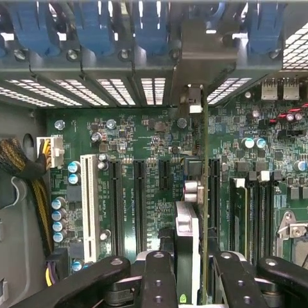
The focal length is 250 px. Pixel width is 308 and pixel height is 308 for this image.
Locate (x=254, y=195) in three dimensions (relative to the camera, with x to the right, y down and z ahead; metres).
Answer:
(0.085, 0.035, 0.207)

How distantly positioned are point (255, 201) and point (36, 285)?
0.616 ft

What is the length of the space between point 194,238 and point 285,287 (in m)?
0.044

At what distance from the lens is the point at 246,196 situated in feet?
0.595

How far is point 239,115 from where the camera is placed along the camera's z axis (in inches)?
8.24

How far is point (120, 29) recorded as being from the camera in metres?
0.097

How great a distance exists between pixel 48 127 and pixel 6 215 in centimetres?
7.6

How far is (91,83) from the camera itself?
0.125 meters

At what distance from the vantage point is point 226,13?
0.091 m

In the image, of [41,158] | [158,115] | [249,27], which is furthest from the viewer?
[158,115]

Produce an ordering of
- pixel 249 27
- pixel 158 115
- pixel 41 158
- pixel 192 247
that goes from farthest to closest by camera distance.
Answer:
1. pixel 158 115
2. pixel 41 158
3. pixel 192 247
4. pixel 249 27

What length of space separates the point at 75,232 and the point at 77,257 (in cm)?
2.0

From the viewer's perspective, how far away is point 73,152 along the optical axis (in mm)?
213

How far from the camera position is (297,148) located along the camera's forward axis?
0.209m

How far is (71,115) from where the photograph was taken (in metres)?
0.212

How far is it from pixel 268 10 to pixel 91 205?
174mm

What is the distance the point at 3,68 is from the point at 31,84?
25mm

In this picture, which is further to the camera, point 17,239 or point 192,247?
point 17,239

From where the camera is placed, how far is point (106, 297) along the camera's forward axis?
0.305 ft

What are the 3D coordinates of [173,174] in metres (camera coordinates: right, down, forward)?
(0.016, 0.017, 0.212)

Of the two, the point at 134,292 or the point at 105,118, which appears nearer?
the point at 134,292

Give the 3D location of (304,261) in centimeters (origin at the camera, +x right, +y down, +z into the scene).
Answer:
(13.3, 9.5, 21.0)

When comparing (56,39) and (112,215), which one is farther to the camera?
(112,215)
